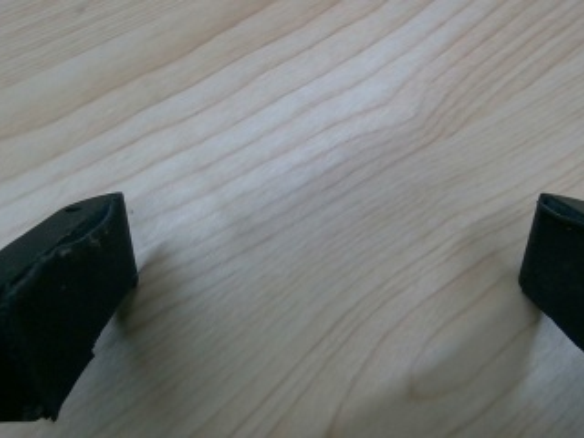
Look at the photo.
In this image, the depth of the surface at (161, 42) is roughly 14 centimetres.
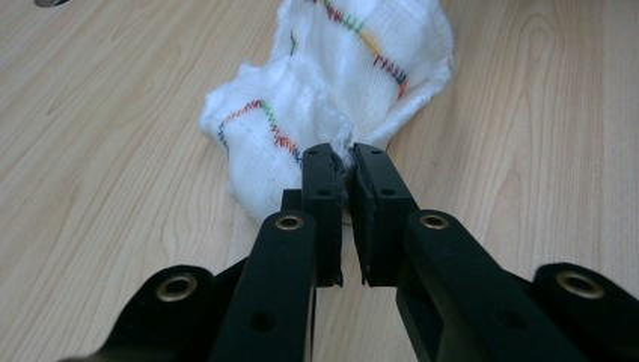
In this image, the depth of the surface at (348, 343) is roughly 14 centimetres.
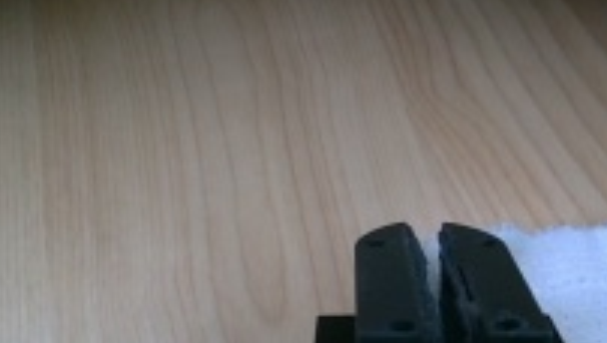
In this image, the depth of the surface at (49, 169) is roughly 16 centimetres.
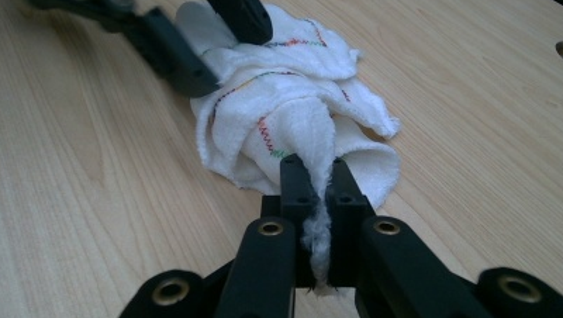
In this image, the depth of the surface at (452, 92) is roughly 22 centimetres.
